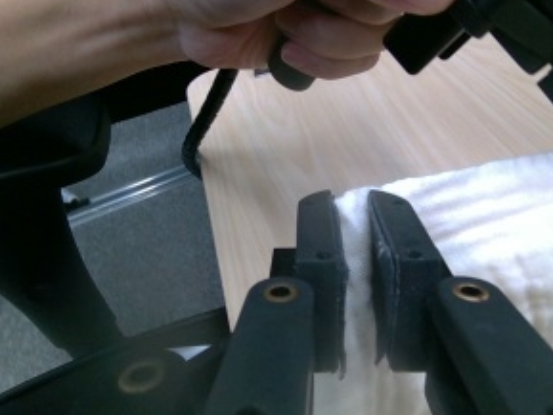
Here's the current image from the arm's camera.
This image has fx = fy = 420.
If you measured from the camera, would the point at (232, 148) or the point at (113, 283) be closer? -> point at (232, 148)
depth of the point at (343, 123)
I need it in cm. Digits only. -> 30.3
how far behind the point at (44, 117), depth-wise, is the point at (94, 245) in cm? Digits only. -> 96.6
Is the point at (96, 213) in front of the point at (494, 389), as seen from the camera? -> Nope
What distance is there between the point at (343, 123) and the point at (113, 283) in cm? Digits only. -> 99.6
